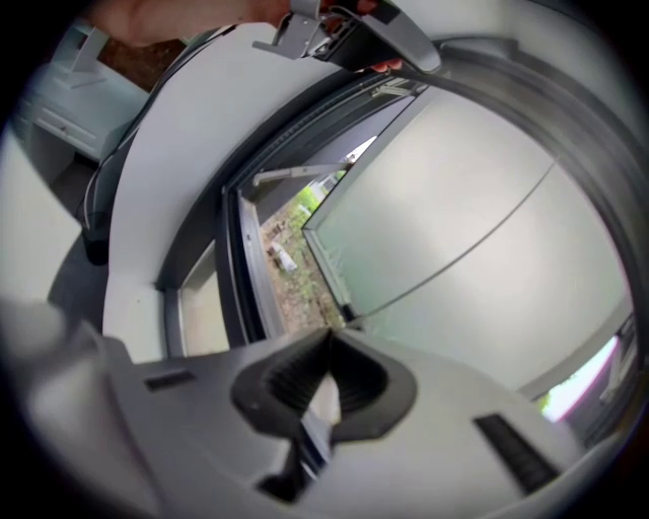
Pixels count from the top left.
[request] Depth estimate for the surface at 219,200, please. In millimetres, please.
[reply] 367 millimetres
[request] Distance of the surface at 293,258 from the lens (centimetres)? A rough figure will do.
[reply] 209 centimetres
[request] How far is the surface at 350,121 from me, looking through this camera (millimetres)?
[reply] 344 millimetres
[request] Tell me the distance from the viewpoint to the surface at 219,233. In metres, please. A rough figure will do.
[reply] 0.31 metres
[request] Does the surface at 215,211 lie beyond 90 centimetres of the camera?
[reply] Nope
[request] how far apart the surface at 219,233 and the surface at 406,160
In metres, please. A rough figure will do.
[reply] 0.53 metres
